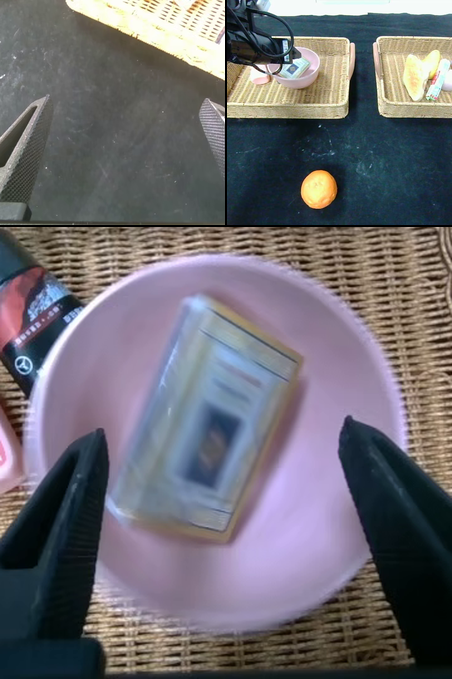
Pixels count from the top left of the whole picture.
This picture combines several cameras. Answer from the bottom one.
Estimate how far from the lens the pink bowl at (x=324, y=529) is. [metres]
0.182 m

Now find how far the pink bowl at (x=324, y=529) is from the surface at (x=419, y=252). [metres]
0.196 m

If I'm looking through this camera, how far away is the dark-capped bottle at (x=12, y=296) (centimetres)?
18.8 cm

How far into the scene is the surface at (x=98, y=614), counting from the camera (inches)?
8.5 in

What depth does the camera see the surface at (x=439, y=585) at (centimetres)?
7.9 cm

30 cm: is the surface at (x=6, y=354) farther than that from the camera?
no

